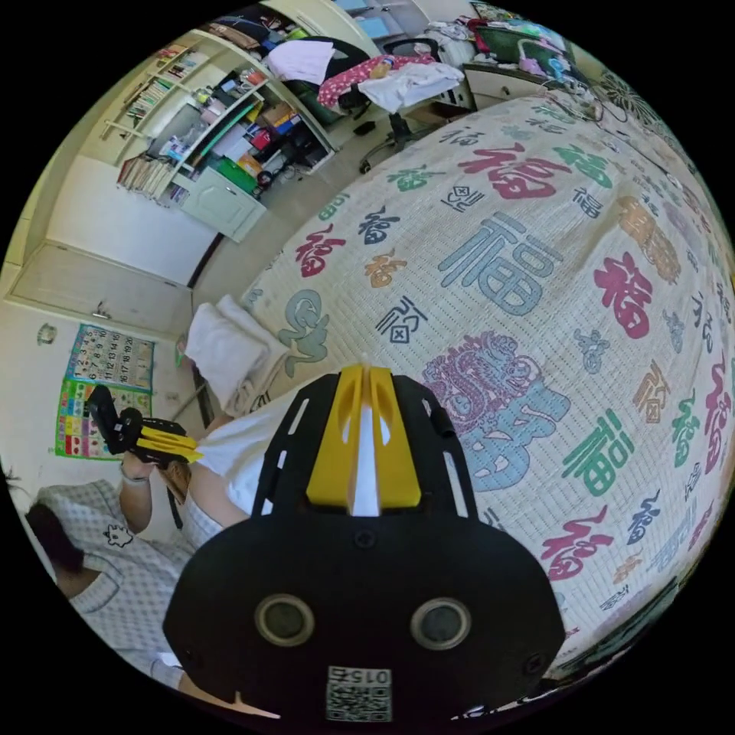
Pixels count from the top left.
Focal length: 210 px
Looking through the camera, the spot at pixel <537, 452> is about 6.9in away.
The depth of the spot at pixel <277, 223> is 45.4in.
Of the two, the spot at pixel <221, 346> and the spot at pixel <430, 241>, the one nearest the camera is the spot at pixel <430, 241>.
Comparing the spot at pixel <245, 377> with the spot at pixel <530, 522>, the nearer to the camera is the spot at pixel <530, 522>.
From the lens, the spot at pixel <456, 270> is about 9.3in away.
